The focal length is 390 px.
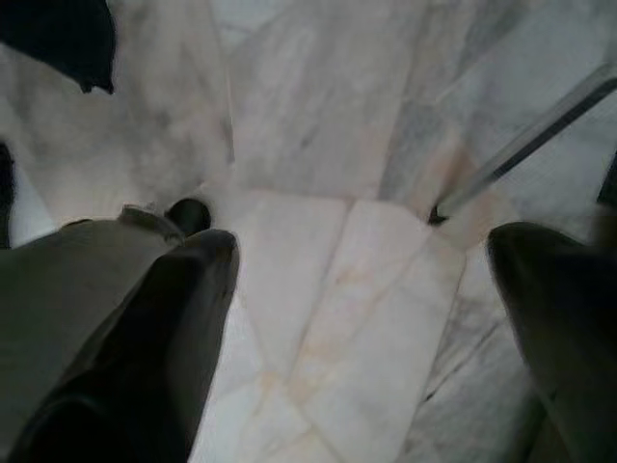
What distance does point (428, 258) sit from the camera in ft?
2.24

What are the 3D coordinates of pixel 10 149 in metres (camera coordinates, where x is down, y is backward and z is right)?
(-0.107, -0.550, -0.425)

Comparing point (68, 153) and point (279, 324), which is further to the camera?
point (279, 324)

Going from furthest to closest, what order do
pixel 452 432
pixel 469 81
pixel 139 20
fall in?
pixel 452 432 → pixel 469 81 → pixel 139 20

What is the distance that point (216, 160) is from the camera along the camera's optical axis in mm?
593

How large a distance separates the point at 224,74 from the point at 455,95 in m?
0.37

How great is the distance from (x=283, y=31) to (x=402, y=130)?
0.24 metres

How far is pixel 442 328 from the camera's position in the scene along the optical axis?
72.3 centimetres

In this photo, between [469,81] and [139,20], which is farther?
[469,81]

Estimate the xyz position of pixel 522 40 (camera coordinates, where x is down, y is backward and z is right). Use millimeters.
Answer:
(-300, -630, 346)

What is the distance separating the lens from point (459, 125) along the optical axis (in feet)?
2.10

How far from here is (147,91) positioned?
56.0 centimetres

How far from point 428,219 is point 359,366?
29.4 cm

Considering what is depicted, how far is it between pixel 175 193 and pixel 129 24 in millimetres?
241

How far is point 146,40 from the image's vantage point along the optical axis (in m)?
0.55

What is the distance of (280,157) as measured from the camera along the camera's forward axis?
1.993 feet

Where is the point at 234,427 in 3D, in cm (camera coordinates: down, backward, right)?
(36.7, -69.9, -13.4)

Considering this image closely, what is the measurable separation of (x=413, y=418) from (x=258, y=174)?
0.57m

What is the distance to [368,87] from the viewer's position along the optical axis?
608mm

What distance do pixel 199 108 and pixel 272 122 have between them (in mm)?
110

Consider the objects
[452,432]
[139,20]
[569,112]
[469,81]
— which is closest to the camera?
[569,112]

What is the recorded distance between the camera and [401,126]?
627 mm

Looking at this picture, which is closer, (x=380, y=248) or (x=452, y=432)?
(x=380, y=248)
